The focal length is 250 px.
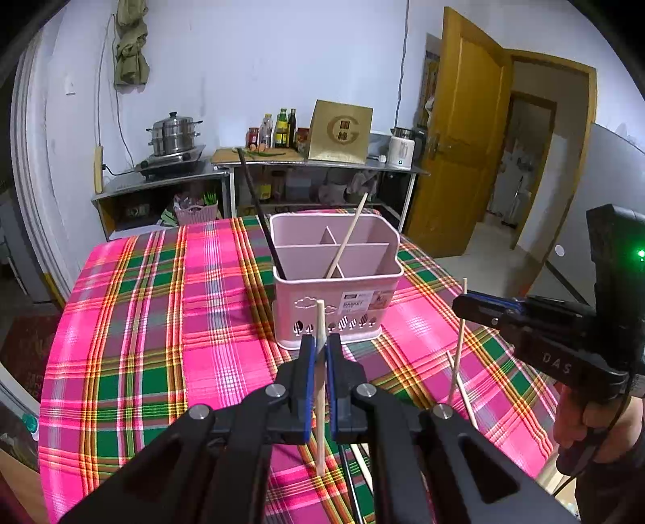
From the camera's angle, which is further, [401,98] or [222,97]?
[401,98]

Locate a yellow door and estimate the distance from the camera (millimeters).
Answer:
(464, 133), 1246 millimeters

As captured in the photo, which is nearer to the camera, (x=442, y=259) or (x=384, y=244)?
(x=384, y=244)

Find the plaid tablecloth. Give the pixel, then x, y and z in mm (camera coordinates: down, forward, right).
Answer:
[169,323], at (66, 307, -214)

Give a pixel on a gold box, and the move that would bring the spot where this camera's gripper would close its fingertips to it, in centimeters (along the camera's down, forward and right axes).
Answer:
[341, 131], offset (-72.4, 90.0, 10.6)

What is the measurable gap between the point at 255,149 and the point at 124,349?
3.766 ft

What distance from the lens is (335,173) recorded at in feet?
5.005

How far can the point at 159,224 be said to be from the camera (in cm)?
107.3

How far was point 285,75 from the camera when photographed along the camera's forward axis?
43.73 inches

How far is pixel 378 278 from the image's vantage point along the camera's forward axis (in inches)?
10.31

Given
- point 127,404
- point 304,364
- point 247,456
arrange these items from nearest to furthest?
point 247,456 → point 304,364 → point 127,404

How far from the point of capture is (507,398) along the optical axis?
248 mm

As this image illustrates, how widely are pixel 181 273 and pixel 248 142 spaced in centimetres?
122.2

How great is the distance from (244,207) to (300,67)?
37.94 inches

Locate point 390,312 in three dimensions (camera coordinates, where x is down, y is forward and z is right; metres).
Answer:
(0.055, 0.372, 0.110)

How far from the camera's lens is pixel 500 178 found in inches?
104.87

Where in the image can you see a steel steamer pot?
[174, 133]

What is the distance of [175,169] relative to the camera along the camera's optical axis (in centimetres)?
92.3

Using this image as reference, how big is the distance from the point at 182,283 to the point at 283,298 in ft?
0.746

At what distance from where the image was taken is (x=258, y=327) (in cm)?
32.8

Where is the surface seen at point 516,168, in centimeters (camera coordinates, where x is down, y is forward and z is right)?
(-166.7, 262.7, 303.6)
